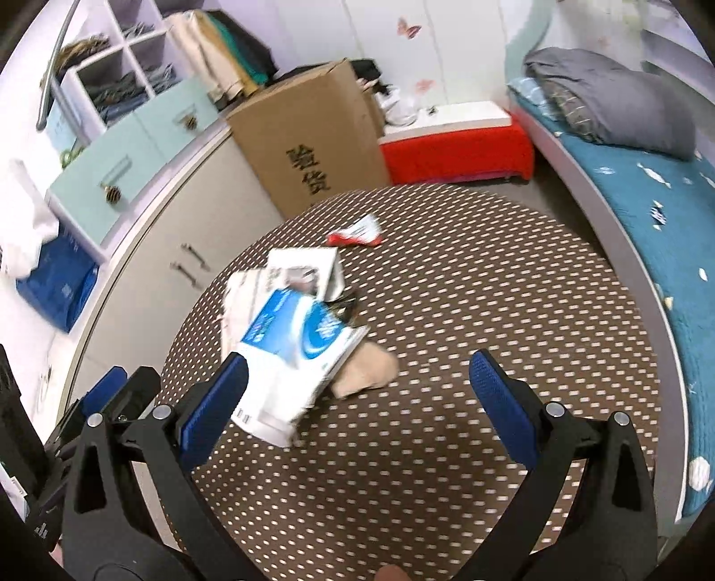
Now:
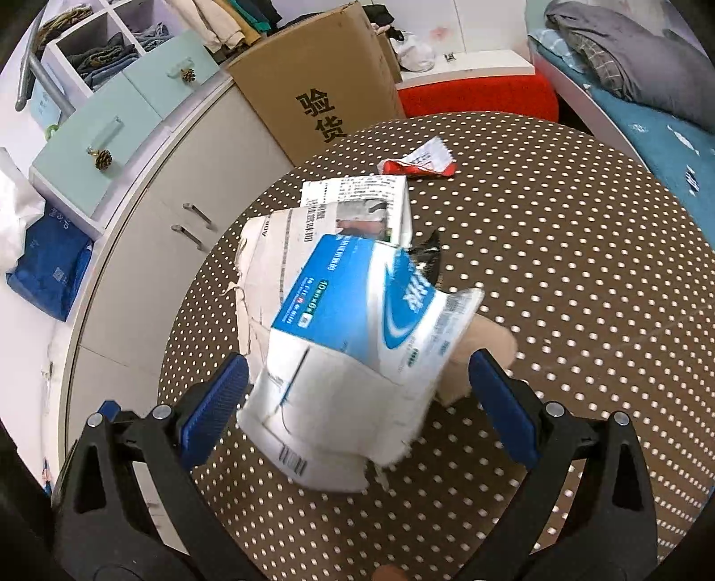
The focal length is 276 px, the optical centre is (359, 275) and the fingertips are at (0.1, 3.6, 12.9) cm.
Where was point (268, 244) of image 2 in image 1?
[244, 291]
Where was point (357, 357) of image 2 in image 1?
[284, 361]
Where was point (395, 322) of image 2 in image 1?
[311, 344]
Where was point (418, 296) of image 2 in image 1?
[328, 329]
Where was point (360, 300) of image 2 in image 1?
[289, 328]
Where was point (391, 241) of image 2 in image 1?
[317, 294]
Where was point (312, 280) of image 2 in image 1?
[265, 316]
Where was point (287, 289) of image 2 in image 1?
[252, 320]
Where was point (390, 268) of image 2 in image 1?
[309, 312]
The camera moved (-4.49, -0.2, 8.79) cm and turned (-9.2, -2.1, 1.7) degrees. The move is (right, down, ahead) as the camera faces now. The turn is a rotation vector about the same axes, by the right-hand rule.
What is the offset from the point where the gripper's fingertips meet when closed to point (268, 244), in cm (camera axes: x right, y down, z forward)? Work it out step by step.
Same point in image 1: (244, 291)
Lens distortion: too large to triangulate
Depth ≈ 17.3 cm
Right of the camera ≈ -6.0 cm
Down from the camera ≈ -2.0 cm
Offset = (right, down, depth) - fingertips = (-6.0, -2.0, 17.3) - (0.1, 3.6, 12.9) = (-6.1, -5.6, 4.4) cm
Would the fingertips close on that exact spot? no
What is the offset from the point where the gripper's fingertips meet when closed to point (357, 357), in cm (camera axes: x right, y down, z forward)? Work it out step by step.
Same point in image 1: (284, 361)
Lens distortion: too large to triangulate
Depth ≈ 10.5 cm
Right of the camera = (x - centre x) · depth / focal length = (357 - 359) · 10.5 / 276 = -0.1 cm
Down from the camera = (y - centre y) · depth / focal length = (357 - 275) · 10.5 / 276 = 3.1 cm
Offset = (right, down, depth) - fingertips = (-0.1, 3.1, 10.5) - (0.1, 3.6, 12.9) = (-0.2, -0.5, -2.4) cm
Would the fingertips close on that exact spot? maybe
